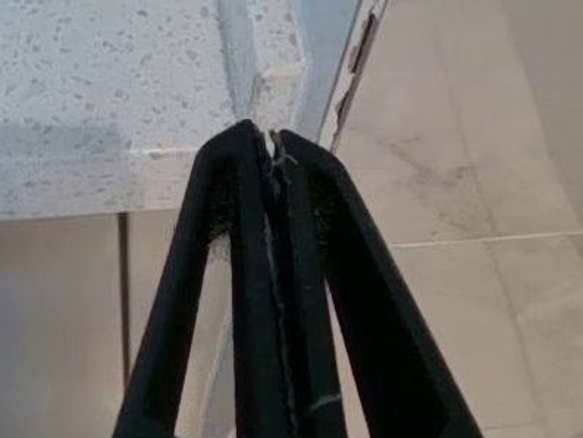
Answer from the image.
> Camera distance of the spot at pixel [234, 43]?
30.3cm
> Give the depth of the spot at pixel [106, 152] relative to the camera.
28.7cm
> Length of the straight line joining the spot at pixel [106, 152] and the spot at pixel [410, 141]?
9.8cm
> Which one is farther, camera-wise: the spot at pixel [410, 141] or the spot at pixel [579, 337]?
the spot at pixel [579, 337]
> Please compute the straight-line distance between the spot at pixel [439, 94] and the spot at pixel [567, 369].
34.4cm
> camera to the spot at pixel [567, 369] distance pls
58.7cm
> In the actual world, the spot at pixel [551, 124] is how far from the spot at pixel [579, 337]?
24.9cm
